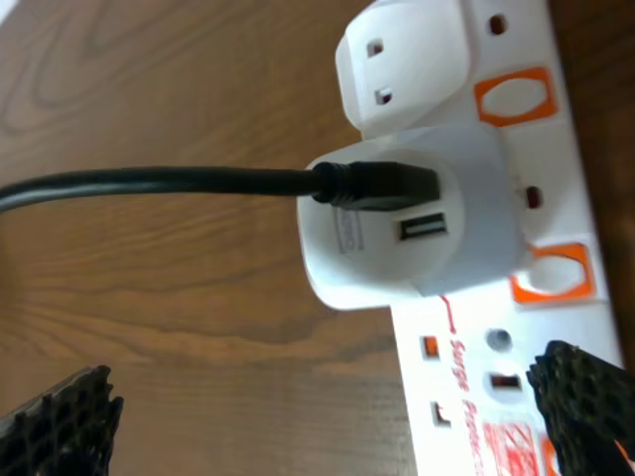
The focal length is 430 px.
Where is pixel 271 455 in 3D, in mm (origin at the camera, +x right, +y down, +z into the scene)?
(-24, 113, 223)

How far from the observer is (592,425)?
7.7cm

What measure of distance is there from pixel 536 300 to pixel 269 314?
132mm

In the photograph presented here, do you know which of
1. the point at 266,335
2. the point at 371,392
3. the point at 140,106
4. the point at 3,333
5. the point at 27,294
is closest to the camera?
the point at 371,392

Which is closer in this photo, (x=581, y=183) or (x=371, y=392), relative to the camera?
(x=581, y=183)

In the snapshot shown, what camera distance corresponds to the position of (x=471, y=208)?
0.345 ft

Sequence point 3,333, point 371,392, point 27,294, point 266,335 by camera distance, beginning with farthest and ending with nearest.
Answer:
point 3,333 > point 27,294 > point 266,335 > point 371,392

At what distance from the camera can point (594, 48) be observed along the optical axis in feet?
0.444

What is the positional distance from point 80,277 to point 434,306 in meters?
0.310

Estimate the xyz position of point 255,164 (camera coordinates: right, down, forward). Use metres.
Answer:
(-0.032, -0.038, 0.224)

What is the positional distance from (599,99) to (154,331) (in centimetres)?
26.9

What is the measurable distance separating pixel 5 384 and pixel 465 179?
21.43 inches

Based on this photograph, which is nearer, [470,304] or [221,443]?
[470,304]

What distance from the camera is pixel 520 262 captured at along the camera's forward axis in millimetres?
110

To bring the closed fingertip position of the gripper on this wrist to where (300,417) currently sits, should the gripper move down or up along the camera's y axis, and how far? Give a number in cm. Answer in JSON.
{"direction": "down", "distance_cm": 5.4}

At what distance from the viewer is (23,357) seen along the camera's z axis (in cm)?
42.7

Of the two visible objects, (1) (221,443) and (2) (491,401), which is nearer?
(2) (491,401)

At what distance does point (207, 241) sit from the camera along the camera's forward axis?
24.9 centimetres

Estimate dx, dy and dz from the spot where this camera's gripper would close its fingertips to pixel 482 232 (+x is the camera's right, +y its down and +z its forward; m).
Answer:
(0.043, -0.036, 0.011)

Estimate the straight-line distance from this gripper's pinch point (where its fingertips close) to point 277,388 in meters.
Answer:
0.133

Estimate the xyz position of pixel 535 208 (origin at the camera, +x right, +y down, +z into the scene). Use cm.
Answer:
(6.4, -0.9, 12.6)

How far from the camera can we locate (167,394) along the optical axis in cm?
27.8

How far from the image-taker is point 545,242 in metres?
0.125

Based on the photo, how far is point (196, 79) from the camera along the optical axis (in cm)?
25.1

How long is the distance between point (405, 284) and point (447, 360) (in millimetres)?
41

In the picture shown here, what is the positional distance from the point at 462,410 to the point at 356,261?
0.200 ft

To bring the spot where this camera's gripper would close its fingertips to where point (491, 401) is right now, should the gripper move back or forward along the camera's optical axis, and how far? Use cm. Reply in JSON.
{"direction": "forward", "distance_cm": 3.6}
